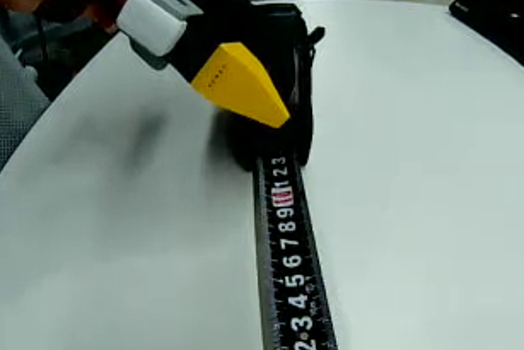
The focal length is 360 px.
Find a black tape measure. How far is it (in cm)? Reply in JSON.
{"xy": [299, 337], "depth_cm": 12.2}
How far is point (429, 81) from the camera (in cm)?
31.2
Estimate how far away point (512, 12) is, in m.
0.398
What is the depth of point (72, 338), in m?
0.132
